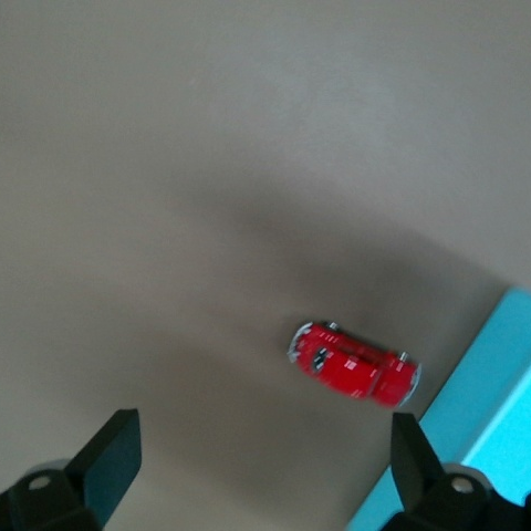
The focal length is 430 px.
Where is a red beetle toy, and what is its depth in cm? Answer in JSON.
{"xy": [360, 370], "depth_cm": 35.1}
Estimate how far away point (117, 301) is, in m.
0.39
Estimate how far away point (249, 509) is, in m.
0.44
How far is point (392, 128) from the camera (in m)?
0.34
